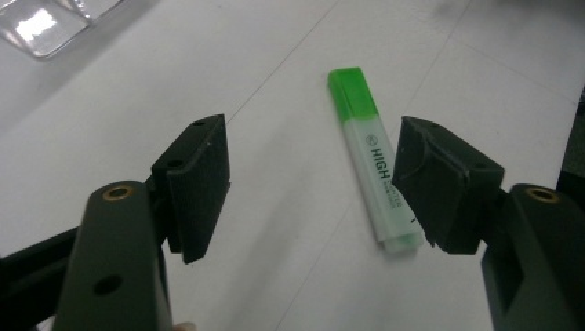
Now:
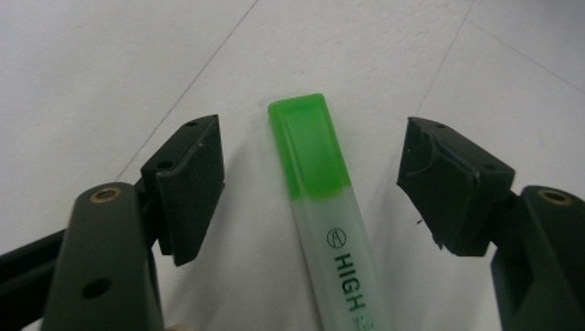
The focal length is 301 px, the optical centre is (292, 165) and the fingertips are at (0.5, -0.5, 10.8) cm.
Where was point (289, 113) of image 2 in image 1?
[342, 75]
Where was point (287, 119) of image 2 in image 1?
[342, 78]
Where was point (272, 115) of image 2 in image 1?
[331, 79]
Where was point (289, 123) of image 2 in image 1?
[343, 80]
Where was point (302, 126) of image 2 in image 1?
[350, 82]
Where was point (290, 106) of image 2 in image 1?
[343, 72]
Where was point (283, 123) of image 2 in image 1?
[339, 81]
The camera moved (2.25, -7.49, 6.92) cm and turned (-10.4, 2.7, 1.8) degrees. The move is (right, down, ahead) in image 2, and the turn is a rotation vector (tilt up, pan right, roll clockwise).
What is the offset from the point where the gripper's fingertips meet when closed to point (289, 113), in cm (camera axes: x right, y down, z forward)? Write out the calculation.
In image 1: (342, 75)
Lens distortion: small
With the camera's turn undone = (342, 75) rotated by (10.4, -2.7, -1.8) degrees = (327, 11)
Shift in y = 11 - 113 = -102 px
Pixels from centre = 11 - 165 = -154 px
Depth = (focal length * move down - pixels from centre * move ahead) / shift = (301 * (-7.49) - (-154) * 6.92) / (-102) = (-2254.49 - (-1065.68)) / (-102) = -1188.81 / (-102) = 11.7 cm
Right of the camera = (x - centre x) * depth / focal length = (289 - 292) * 11.7 / 301 = -0.1 cm
Down from the camera = (y - centre y) * depth / focal length = (113 - 165) * 11.7 / 301 = -2.0 cm
Offset = (right, down, depth) - fingertips = (-0.1, -2.0, 11.7) - (0.5, -0.5, 10.8) = (-0.6, -1.5, 0.9) cm
If I closed now, would that point be between the fingertips? maybe
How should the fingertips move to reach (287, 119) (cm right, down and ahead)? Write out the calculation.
In image 1: (342, 78)
Lens distortion: small
With the camera's turn undone = (342, 78) rotated by (10.4, -2.7, -1.8) degrees = (327, 14)
Shift in y = 14 - 119 = -105 px
Pixels from centre = 14 - 165 = -151 px
Depth = (focal length * move down - pixels from centre * move ahead) / shift = (301 * (-7.49) - (-151) * 6.92) / (-105) = (-2254.49 - (-1044.92)) / (-105) = -1209.57 / (-105) = 11.5 cm
Right of the camera = (x - centre x) * depth / focal length = (287 - 292) * 11.5 / 301 = -0.2 cm
Down from the camera = (y - centre y) * depth / focal length = (119 - 165) * 11.5 / 301 = -1.8 cm
Offset = (right, down, depth) - fingertips = (-0.2, -1.8, 11.5) - (0.5, -0.5, 10.8) = (-0.7, -1.3, 0.7) cm
If I closed now, would that point be between the fingertips? maybe
